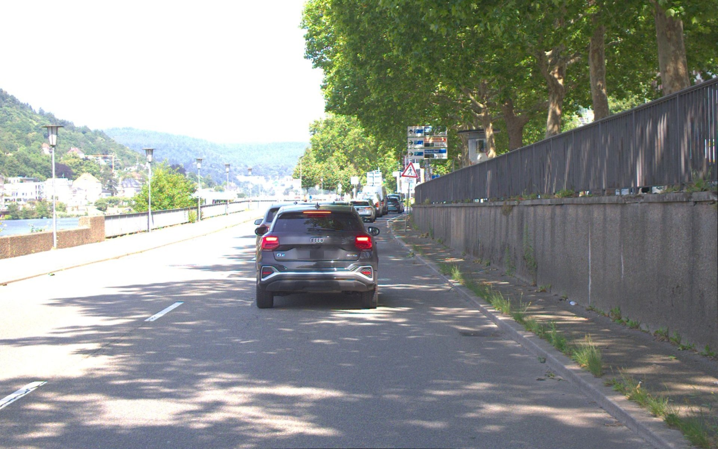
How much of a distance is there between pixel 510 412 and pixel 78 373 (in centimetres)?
425

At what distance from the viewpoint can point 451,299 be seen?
2072 centimetres

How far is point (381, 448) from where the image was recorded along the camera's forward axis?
800 centimetres

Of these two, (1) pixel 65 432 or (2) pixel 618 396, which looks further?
(2) pixel 618 396

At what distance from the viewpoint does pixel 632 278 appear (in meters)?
14.7

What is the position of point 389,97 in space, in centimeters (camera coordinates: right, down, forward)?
(158, -579, 6091)

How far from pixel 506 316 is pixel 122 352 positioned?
5618mm

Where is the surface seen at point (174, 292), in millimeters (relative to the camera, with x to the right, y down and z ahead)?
(-3148, 1247, 22082)

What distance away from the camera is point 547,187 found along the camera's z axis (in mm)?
22593

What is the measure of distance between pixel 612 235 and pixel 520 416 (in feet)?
23.3

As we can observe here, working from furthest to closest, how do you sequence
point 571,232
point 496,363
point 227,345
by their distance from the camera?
1. point 571,232
2. point 227,345
3. point 496,363

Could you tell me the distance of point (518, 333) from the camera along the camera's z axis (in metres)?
15.2

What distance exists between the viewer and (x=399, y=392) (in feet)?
34.8

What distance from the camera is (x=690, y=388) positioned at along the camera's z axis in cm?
984

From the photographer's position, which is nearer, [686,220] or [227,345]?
[686,220]

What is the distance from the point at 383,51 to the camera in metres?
49.7

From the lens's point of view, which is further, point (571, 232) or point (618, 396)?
point (571, 232)

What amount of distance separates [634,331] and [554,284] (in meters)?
6.51

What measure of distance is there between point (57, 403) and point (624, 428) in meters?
4.31

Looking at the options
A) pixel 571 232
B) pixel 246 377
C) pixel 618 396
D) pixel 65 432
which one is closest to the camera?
pixel 65 432

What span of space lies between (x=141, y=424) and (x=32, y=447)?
99 cm

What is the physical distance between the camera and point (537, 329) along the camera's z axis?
14.3 m

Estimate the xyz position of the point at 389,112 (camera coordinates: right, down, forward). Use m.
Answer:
(1.59, -5.17, 61.84)
